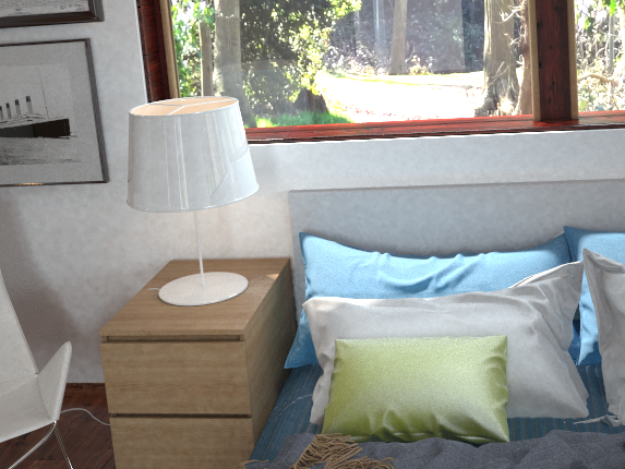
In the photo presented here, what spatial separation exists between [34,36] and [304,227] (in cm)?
113

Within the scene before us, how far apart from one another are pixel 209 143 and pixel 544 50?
3.77 ft

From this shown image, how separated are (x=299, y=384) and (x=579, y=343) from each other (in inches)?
32.7

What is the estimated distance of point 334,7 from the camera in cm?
315

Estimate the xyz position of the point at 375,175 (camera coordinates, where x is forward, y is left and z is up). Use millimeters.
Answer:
(3153, -210, 198)

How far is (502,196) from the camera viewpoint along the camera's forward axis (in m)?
3.05

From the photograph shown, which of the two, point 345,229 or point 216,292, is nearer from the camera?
point 216,292

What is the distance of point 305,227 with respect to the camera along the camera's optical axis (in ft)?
10.6

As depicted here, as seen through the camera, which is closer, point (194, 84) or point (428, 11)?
point (428, 11)

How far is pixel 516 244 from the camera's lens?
3.09 m

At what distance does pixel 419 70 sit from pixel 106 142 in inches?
43.6

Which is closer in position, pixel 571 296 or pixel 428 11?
pixel 571 296

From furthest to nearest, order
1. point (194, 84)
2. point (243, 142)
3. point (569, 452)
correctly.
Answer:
1. point (194, 84)
2. point (243, 142)
3. point (569, 452)

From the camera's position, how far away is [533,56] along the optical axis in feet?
10.0

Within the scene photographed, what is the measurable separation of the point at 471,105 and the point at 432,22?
31 centimetres

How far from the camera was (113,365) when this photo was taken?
111 inches

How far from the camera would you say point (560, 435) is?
7.01 ft

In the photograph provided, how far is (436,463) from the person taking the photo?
2.10 m

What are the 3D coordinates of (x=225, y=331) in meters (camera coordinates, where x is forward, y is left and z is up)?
(2.72, 0.24, -0.26)

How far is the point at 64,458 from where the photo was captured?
2.97m

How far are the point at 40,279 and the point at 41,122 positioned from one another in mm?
589

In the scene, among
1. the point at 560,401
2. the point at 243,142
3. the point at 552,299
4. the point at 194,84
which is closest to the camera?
the point at 560,401

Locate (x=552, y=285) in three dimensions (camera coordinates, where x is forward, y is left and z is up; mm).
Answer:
(2698, -676, -141)
